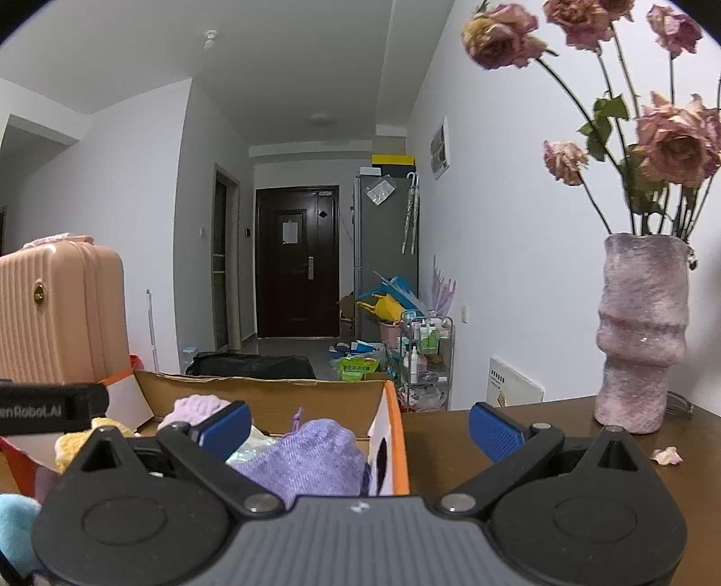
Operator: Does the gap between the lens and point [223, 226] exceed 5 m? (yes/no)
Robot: no
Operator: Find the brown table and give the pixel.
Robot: [451, 432]
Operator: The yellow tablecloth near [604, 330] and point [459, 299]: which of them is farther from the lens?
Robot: There isn't a yellow tablecloth in this view.
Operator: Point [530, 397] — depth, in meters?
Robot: 0.95 m
